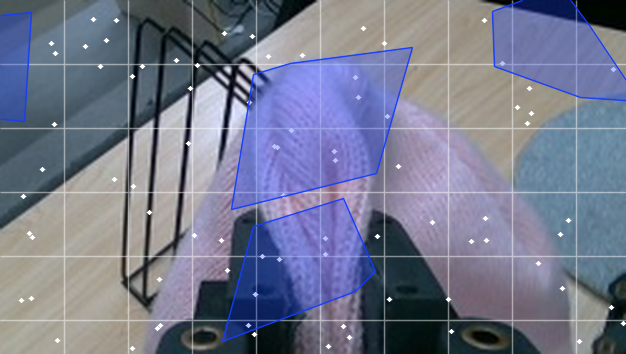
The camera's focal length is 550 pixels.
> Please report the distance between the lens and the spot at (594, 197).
Roughly 41.2 cm.
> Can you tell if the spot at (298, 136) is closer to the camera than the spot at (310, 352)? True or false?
False.
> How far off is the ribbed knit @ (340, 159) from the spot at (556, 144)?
Roughly 39.9 cm.
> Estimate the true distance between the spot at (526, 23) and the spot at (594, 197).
Roughly 24.6 cm.
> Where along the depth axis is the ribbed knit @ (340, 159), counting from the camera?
Roughly 10.3 cm.
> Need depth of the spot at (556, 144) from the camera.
Roughly 45.5 cm.
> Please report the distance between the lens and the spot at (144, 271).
Roughly 39.4 cm.
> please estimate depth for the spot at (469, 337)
Roughly 7.2 cm.
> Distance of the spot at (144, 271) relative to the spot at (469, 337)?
Roughly 35.7 cm.
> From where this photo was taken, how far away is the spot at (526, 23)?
Roughly 58.9 cm.
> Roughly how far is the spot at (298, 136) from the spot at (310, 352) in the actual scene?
Roughly 4.2 cm.
